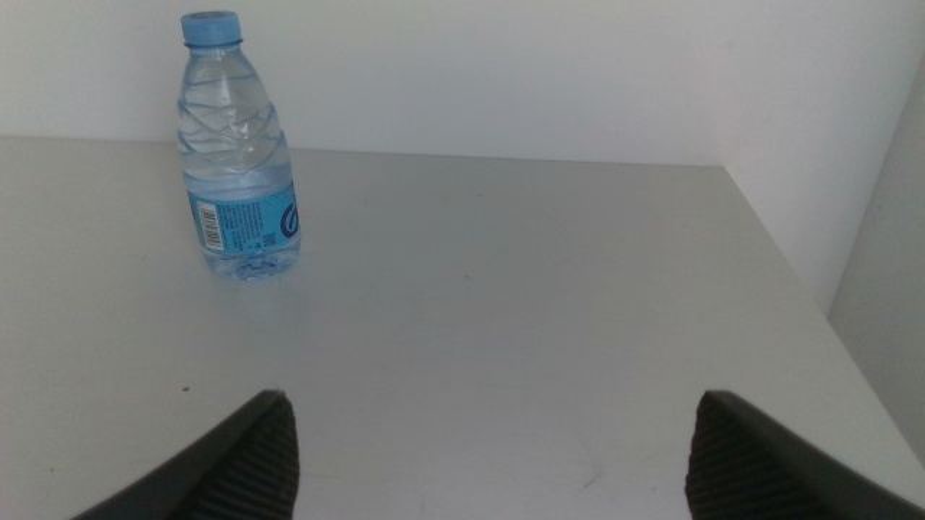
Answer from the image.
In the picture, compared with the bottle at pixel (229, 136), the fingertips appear lower.
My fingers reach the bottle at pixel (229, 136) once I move 5.7 in left, 0.3 in up and 11.3 in forward.
